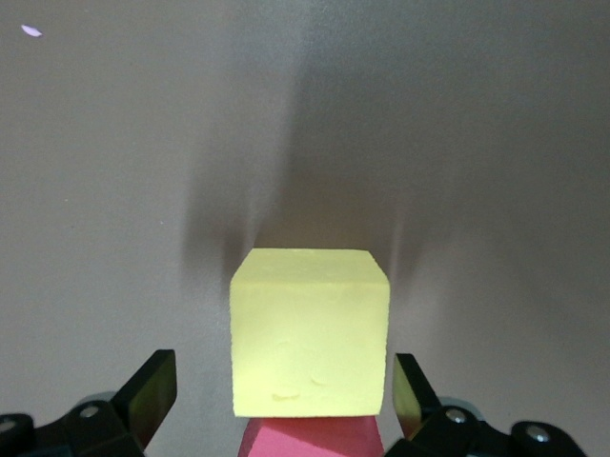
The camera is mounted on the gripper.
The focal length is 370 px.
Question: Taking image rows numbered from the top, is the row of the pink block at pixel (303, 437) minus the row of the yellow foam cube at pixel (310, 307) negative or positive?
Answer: Positive.

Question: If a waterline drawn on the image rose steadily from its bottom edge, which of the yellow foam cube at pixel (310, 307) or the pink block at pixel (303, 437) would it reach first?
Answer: The pink block.

